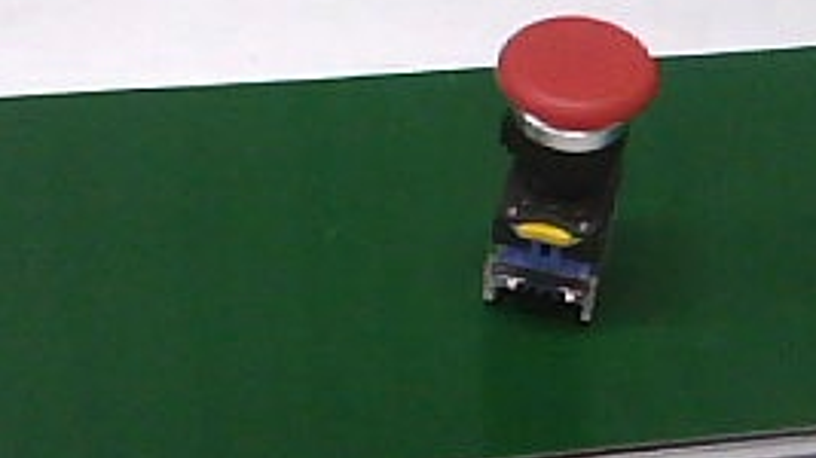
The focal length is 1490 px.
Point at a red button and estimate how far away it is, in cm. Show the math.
Location: (579, 74)
Opposite edges: (499, 73), (658, 73)
Apparent span = 658 - 499 = 159 px
Real span ≈ 3.7 cm
Distance = focal length * real span / apparent span = 1490 * 3.7 / 159 = 34.7 cm
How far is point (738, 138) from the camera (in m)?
0.449
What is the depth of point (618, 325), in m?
0.397
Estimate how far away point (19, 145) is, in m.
0.434
